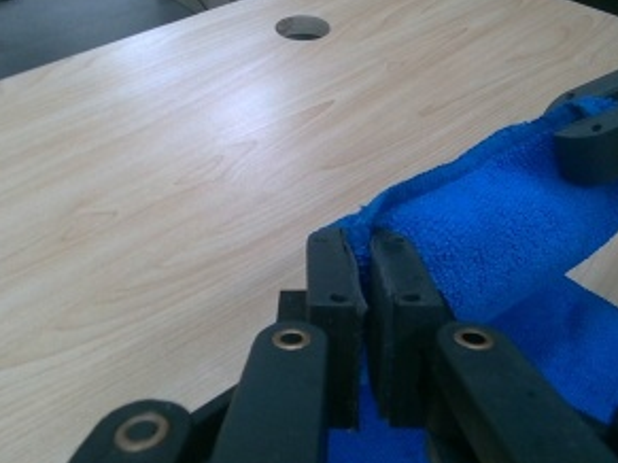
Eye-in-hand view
[INFO] farther from lens, the point at (147, 177) or the point at (287, 270): the point at (147, 177)
[INFO] d(the point at (591, 185), the point at (498, 100)): 0.218 m
[INFO] d(the point at (111, 207), the point at (355, 119)): 0.170 m
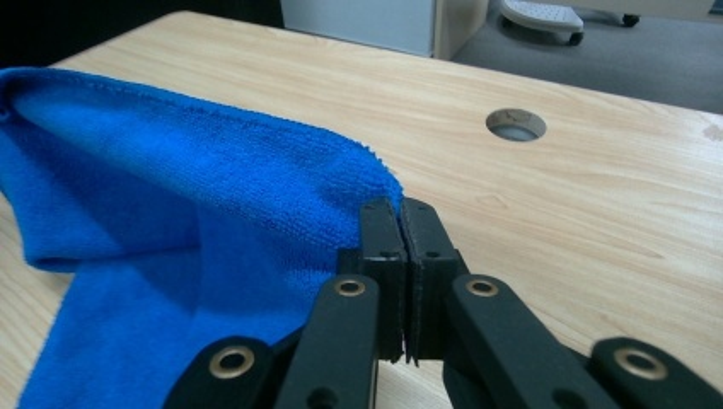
[INFO] farther from lens, the point at (432, 282) or the point at (108, 350): the point at (108, 350)
[INFO] d(the point at (573, 46), the point at (263, 150)): 1.873 m
[INFO] d(the point at (705, 309), the point at (432, 282)): 0.211 m
